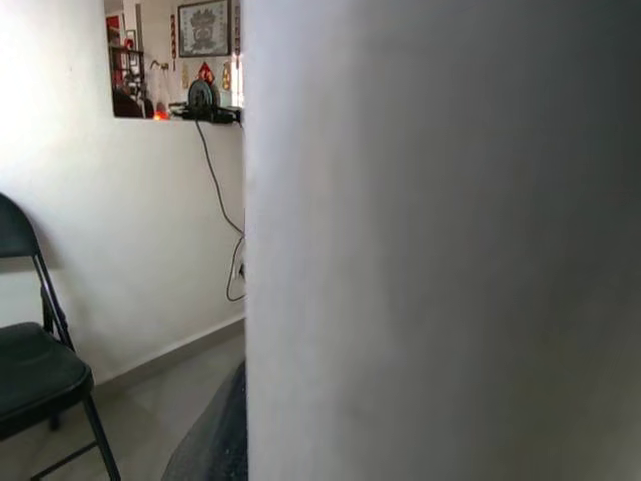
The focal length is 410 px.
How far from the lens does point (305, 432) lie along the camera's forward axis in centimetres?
5.6

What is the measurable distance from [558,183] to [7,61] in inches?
44.00

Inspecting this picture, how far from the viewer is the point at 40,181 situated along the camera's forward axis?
0.95 m

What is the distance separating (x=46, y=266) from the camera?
3.357 feet

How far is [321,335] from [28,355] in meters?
1.01

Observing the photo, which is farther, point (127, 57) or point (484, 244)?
point (127, 57)

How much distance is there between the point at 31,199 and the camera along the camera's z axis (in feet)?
3.13

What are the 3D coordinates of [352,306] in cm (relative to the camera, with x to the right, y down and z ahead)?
(0.4, 0.9, 5.3)

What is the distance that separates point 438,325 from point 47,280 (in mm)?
1101

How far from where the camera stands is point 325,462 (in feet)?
0.18

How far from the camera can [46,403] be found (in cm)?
82.2

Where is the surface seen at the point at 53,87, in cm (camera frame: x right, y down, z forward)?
(-61.1, -34.4, 91.6)

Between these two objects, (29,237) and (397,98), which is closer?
(397,98)

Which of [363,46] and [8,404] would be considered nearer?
[363,46]

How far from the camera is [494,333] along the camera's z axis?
5.1cm

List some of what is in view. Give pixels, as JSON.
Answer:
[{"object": "leg", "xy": [216, 441]}]

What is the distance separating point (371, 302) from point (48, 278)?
3.638 feet

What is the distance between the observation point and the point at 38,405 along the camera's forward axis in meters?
0.81
